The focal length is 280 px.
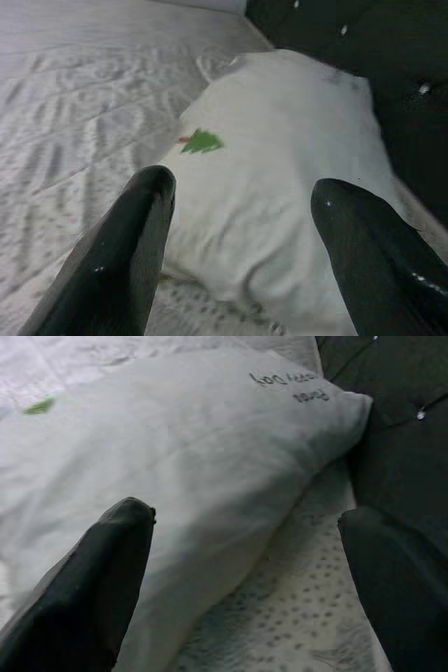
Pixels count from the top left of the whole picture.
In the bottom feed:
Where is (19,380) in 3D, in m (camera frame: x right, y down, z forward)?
(-0.395, -0.236, 0.558)

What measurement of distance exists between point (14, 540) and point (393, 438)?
1.543 ft

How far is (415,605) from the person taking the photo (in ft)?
0.213

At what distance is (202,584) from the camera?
255mm

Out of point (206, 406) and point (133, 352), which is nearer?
point (206, 406)

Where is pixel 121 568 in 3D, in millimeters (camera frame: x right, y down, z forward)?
(-26, 17, 72)

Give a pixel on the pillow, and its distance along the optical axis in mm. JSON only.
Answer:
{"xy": [189, 462], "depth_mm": 269}

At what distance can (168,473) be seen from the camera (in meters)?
0.257

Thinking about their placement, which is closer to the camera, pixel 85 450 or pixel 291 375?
pixel 85 450

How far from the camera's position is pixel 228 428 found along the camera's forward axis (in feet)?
1.001

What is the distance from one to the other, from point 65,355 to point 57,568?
0.752m

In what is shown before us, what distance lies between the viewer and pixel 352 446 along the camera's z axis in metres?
0.507

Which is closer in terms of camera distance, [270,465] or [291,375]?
[270,465]

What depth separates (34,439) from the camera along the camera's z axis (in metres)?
0.267

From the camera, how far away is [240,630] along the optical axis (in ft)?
1.053

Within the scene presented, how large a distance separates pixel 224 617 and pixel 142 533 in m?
0.270

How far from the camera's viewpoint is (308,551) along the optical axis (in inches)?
15.79

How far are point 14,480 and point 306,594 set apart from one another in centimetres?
33.5
